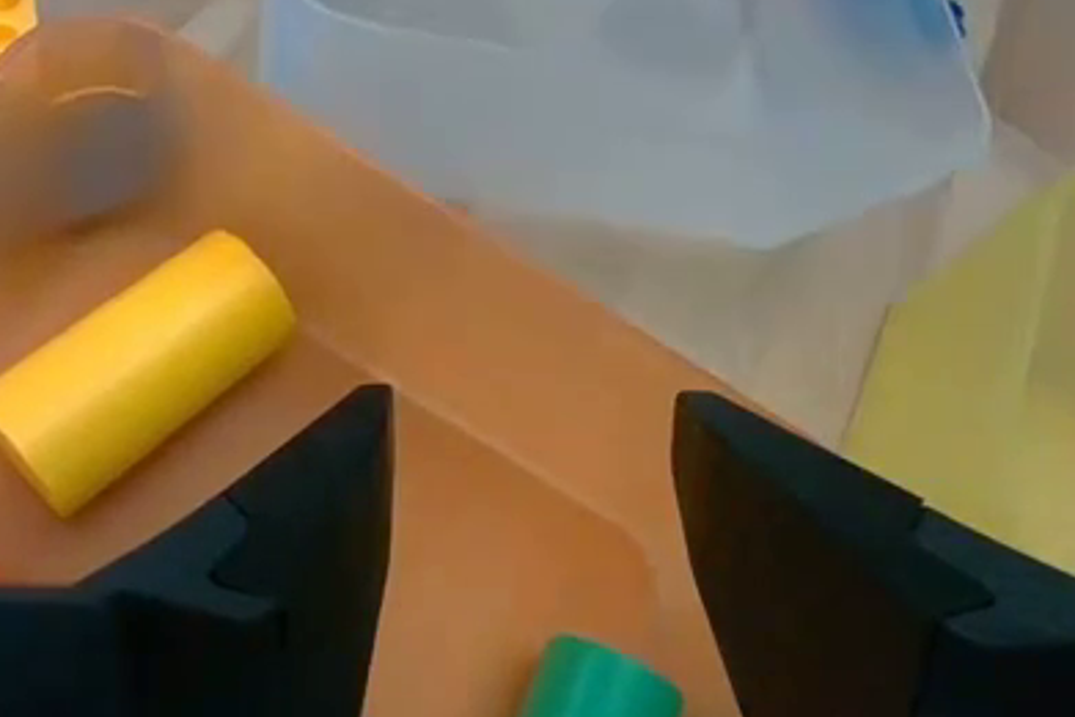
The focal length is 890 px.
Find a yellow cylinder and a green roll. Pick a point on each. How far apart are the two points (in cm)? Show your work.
Yellow cylinder: pixel (83, 407), depth ≈ 16.7 cm
Green roll: pixel (603, 707), depth ≈ 17.5 cm
Difference across the image ≈ 11.6 cm
Depth difference = 17.5 - 16.7 = 0.8 cm
Distance = √(difference across the image² + depth difference²) = √(11.6² + 0.8²) = 11.6 cm
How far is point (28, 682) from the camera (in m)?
0.036
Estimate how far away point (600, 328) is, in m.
0.177
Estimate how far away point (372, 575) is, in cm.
9.1
